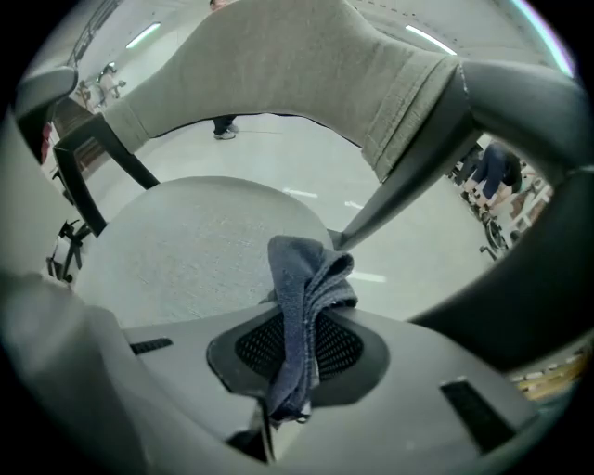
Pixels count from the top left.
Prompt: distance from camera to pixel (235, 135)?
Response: 60.3 inches

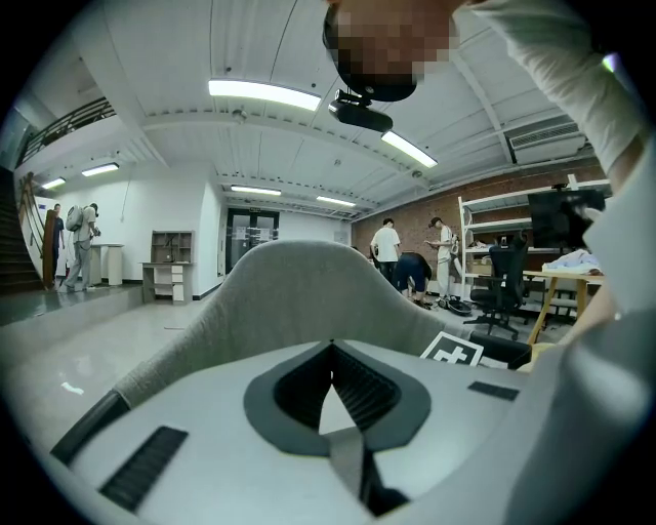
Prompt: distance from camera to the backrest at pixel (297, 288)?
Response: 11.1 inches

